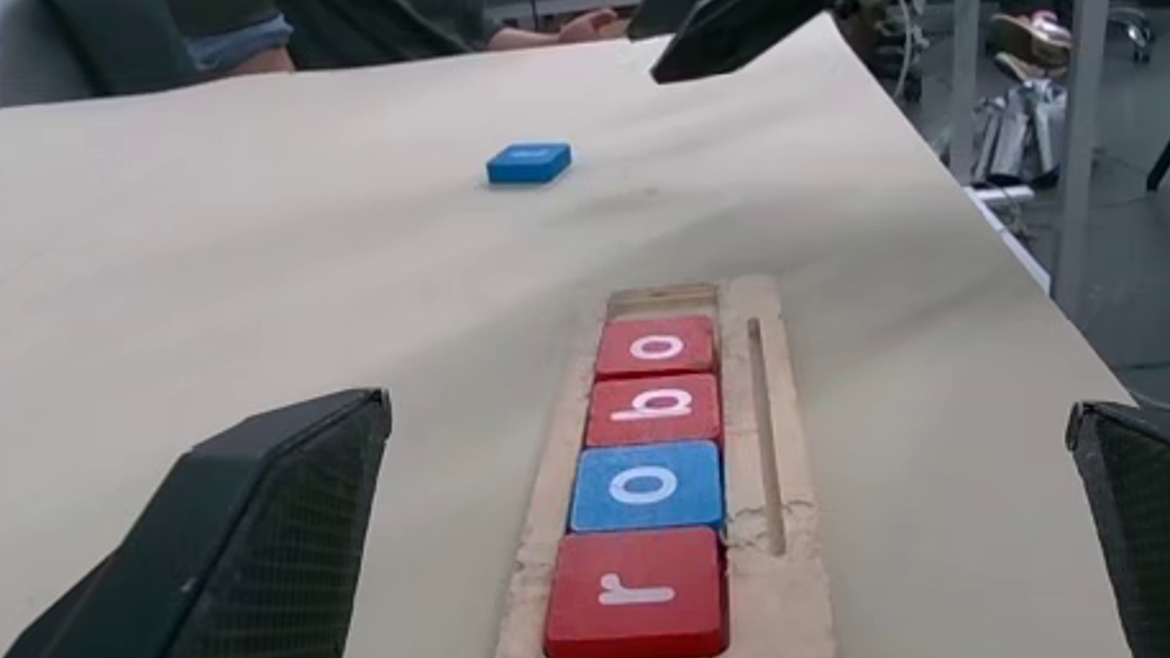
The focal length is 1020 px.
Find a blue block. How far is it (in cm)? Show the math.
Location: (633, 487)
Endpoints: (576, 489), (719, 485)
Size in pixels = sqrt((719 - 576)**2 + (489 - 485)**2) = 143 px
Physical size ~ 3.0 cm
Depth = focal length * physical size / size in pixels = 1020 * 3.0 / 143 = 21.4 cm
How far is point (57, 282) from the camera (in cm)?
40.2
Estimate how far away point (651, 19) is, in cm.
44.8
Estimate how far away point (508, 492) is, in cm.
23.5
